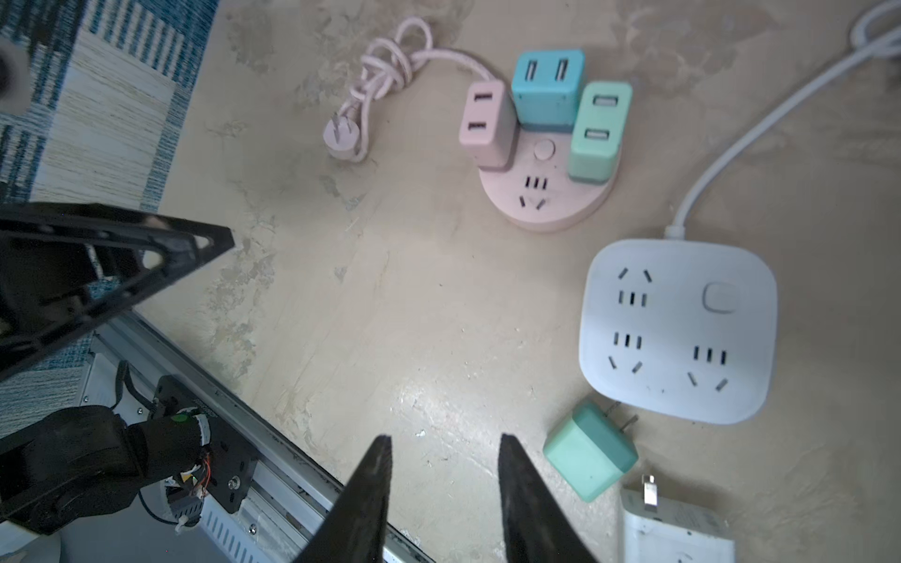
<question>If columns are counted from the image's right edge, is the white square power strip at x=677, y=331's column number minus the pink adapter at x=487, y=125's positive or negative?
A) positive
B) negative</question>
<answer>B) negative</answer>
<question>If a reach ended at the white adapter at x=677, y=529 instead of the pink adapter at x=487, y=125, which way must the arm go to fix it, right or left?
A) left
B) right</question>
<answer>A) left</answer>
<question>Which half of the photo could you skip when looking for the white square power strip at x=677, y=331, left or right?
A) left
B) right</question>
<answer>A) left</answer>
<question>If the photo is revealed on screen with an upward wipe, which of the loose green plug at x=590, y=451 or the pink adapter at x=487, y=125 shows up first?
A) the pink adapter
B) the loose green plug</question>
<answer>B) the loose green plug</answer>
